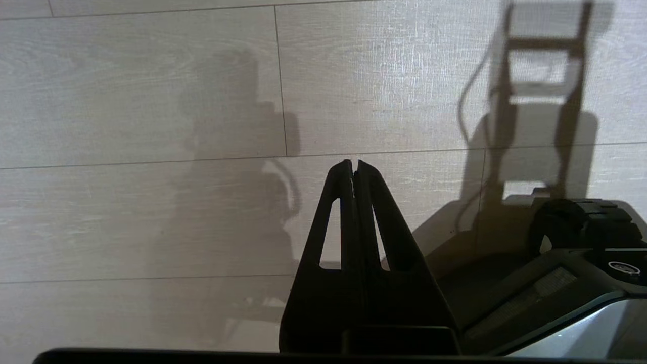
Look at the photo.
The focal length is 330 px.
Prompt: Give me the depth of the plank floor @ (126, 101).
[a] 45.6 cm
[b] 87.0 cm
[c] 12.5 cm
[d] 23.9 cm
Response: [a]

Prompt: More than 90 cm between the camera and the spot at pixel (202, 326)?
[a] No
[b] Yes
Response: [a]

Prompt: What's the depth to the spot at pixel (212, 72)?
[a] 44.0 cm
[b] 71.4 cm
Response: [a]

Prompt: How much is the distance from the plank floor @ (126, 101) to the spot at pixel (130, 157)?
[a] 44.3 cm
[b] 25.2 cm
[c] 14.3 cm
[d] 8.2 cm
Response: [d]

Prompt: Along the viewing direction, how far away is the spot at pixel (384, 82)?
[a] 44.0 cm
[b] 70.0 cm
[c] 17.4 cm
[d] 27.7 cm
Response: [a]

Prompt: From the camera, how far is the spot at pixel (256, 79)?
[a] 93.8 cm
[b] 44.2 cm
[c] 199.0 cm
Response: [b]

Prompt: What depth would a depth sensor at the camera report for the spot at pixel (24, 161)?
[a] 89.5 cm
[b] 48.9 cm
[c] 163.7 cm
[d] 26.7 cm
Response: [b]

